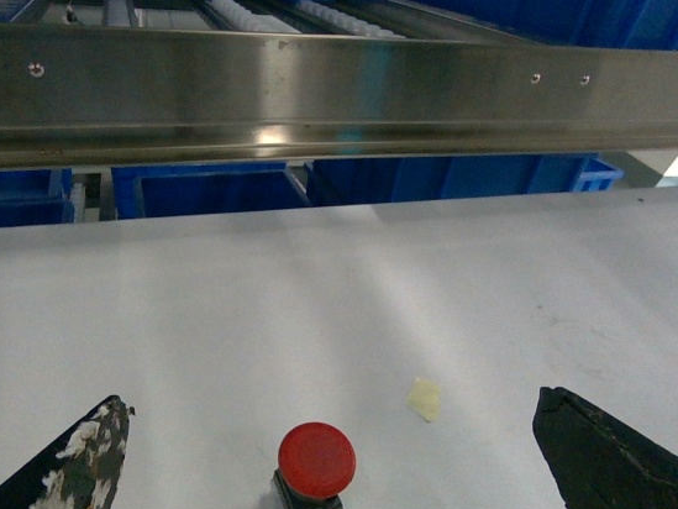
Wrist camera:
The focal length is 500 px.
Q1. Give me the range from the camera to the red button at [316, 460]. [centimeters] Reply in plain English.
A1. From the viewpoint of this photo, the red button at [316, 460] is 24.1 cm away.

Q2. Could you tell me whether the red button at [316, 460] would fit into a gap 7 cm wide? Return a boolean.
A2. true

